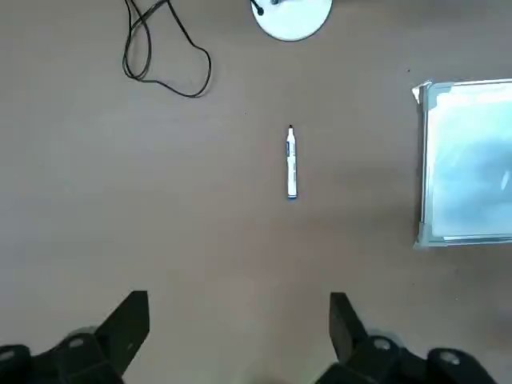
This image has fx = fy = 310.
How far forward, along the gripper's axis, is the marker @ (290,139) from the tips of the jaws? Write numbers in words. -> forty-three centimetres
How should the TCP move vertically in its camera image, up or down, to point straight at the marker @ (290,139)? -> up
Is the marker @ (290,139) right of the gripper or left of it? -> right
